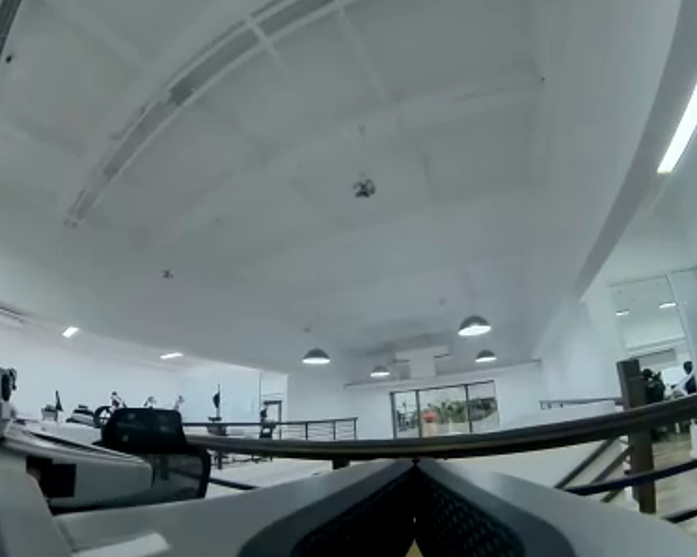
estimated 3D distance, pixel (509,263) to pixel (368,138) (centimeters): 303
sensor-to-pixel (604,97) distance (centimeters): 100
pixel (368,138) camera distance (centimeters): 263
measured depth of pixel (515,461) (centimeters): 168
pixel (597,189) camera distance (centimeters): 136
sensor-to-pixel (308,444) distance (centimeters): 103
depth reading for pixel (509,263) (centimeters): 408
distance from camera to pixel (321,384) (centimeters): 542
